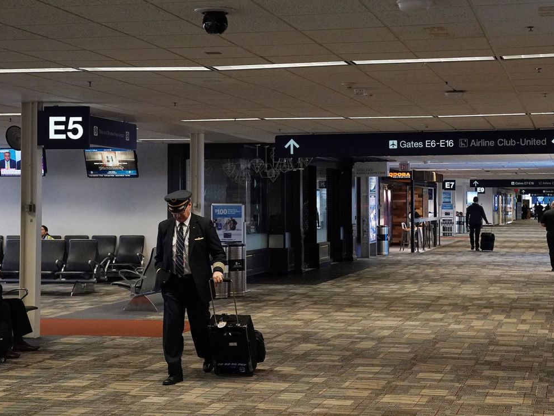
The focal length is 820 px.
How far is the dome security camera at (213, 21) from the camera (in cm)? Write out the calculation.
Edge pixels: (195, 11), (228, 11)
Real size ≈ 20.8 cm
Apparent size = 228 - 195 = 33 px
Distance from the camera = focal length × real size / apparent size = 820 × 20.8 / 33 = 516.8 cm
